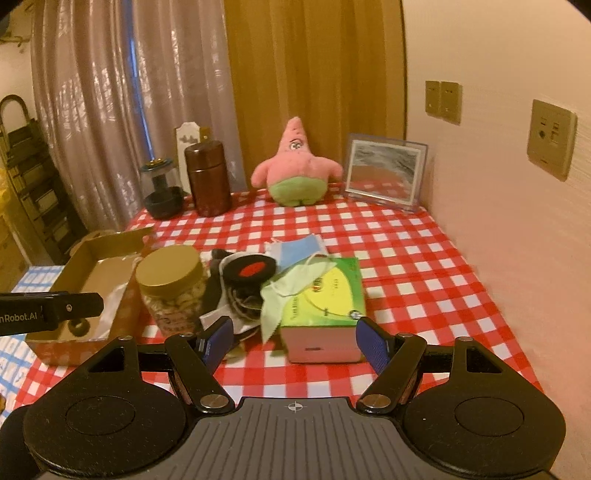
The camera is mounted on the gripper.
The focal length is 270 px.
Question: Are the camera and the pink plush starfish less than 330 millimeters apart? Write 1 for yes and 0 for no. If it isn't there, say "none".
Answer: 0

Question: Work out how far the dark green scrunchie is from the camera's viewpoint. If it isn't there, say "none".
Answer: none

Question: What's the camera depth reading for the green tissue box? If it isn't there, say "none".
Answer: It's about 314 millimeters away.

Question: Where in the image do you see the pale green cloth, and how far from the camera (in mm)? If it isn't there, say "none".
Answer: column 275, row 301, 344 millimeters

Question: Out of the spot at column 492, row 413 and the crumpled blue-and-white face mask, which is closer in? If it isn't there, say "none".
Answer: The spot at column 492, row 413, by the look of it.

